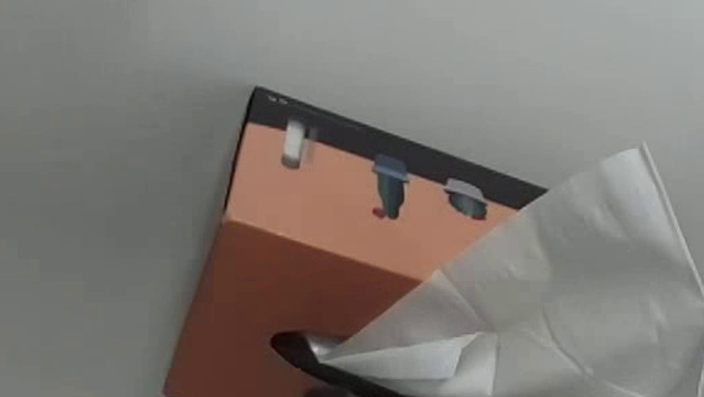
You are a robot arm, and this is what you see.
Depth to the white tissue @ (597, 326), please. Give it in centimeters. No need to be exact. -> 41
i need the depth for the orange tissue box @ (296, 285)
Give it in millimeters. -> 452
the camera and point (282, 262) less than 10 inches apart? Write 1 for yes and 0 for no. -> 0
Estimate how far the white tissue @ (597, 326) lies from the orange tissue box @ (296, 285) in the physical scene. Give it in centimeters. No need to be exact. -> 14
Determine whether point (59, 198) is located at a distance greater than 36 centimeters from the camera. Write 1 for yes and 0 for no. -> 1
